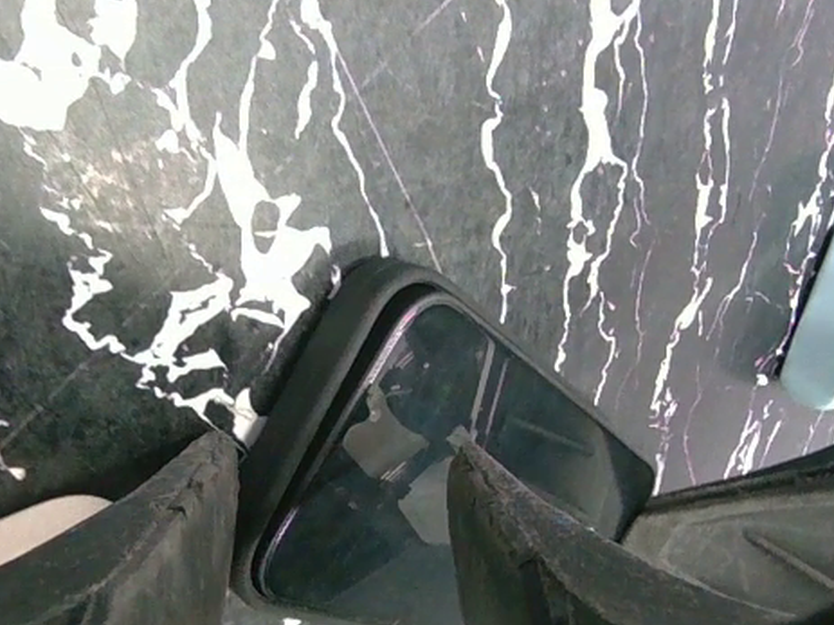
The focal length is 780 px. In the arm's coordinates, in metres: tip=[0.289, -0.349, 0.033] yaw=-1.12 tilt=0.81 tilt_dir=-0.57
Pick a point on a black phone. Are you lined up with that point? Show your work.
Black phone: at (413, 382)
Where the gripper would land, going straight down: (331, 448)
Gap right in the picture ≈ 0.022 m
Gap up in the picture ≈ 0.006 m
Picture right, in the arm's axes = (cos(yaw), sin(yaw)) = (cos(-1.12), sin(-1.12)) = (0.436, -0.900)
Picture up, in the arm's axes = (-sin(yaw), cos(yaw)) = (0.900, 0.436)
Move = gap right · picture right + gap up · picture up = 0.022 · (0.436, -0.900) + 0.006 · (0.900, 0.436) = (0.015, -0.017) m
Goal = tip + move = (0.289, -0.349) + (0.015, -0.017) = (0.304, -0.366) m
Distance to move = √(0.015² + (-0.017)²) = 0.023 m
Lined up (within 0.02 m)? 0.023 ≥ 0.02, so no
